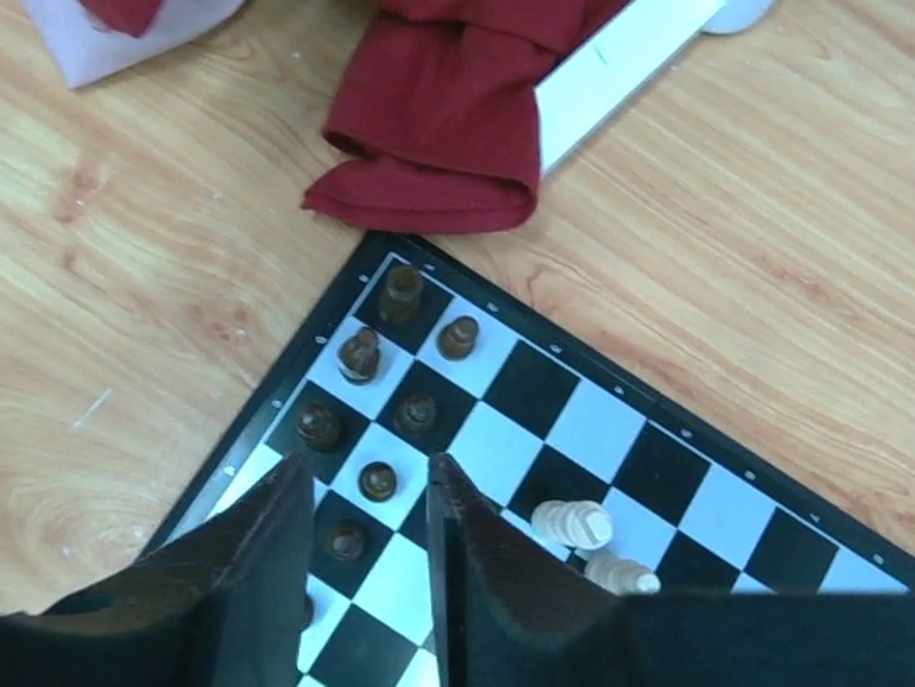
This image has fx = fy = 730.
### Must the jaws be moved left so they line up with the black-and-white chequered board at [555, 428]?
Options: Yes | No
No

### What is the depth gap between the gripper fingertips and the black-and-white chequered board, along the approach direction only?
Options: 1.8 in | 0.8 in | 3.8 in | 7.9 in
3.8 in

